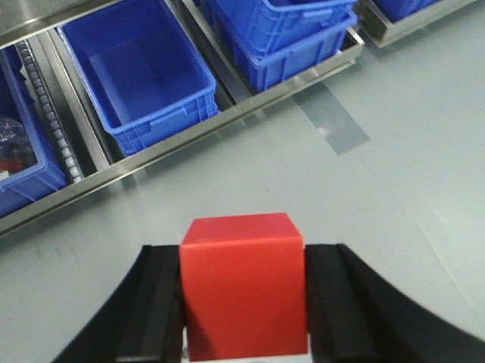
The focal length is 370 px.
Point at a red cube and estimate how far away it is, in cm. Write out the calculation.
Position in the image: (243, 261)
Endpoints: (183, 290), (305, 282)
Apparent span = sqrt((305 - 183)^2 + (290 - 282)^2) = 122 px
Physical span: about 3.6 cm
Depth = focal length * physical span / apparent span = 370 * 3.6 / 122 = 10.9 cm
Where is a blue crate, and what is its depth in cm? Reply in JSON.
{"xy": [150, 83], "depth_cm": 127.8}
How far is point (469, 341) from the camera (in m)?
0.070
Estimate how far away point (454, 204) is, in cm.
120.0
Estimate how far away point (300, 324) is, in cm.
11.7
